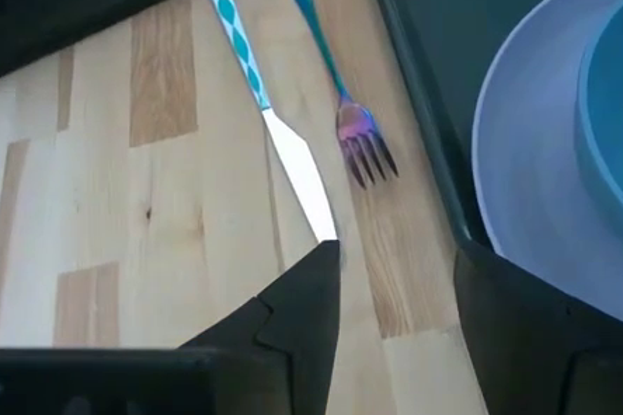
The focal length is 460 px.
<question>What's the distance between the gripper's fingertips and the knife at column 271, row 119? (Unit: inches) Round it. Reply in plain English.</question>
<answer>Distance from the claw tips to the knife at column 271, row 119 is estimated at 8 in.</answer>
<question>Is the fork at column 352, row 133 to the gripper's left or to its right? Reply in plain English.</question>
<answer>To reach the fork at column 352, row 133, the hand has to go left.</answer>
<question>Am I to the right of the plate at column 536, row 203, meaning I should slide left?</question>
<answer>nope</answer>
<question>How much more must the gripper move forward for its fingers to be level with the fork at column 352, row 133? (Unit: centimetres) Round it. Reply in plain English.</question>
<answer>The approach-axis offset between the TCP and the fork at column 352, row 133 is 17 cm.</answer>
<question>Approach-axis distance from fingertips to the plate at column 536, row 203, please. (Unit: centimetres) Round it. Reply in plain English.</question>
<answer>The approach-axis offset between the TCP and the plate at column 536, row 203 is 12 cm.</answer>
